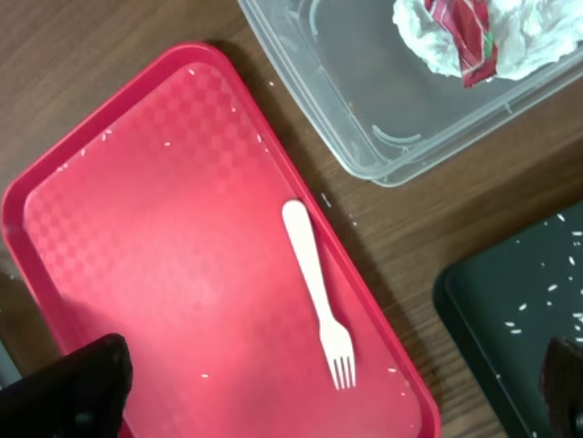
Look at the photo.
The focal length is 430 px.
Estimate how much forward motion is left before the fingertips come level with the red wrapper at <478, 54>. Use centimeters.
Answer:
23.2
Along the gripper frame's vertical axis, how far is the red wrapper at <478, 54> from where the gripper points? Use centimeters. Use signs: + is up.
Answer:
4.0
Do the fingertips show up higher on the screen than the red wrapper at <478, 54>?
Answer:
No
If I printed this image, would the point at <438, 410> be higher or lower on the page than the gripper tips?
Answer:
Lower
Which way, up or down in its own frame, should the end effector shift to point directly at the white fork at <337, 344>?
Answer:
down
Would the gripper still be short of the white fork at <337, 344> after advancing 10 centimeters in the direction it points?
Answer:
Yes
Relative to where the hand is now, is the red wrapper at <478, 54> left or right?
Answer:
right
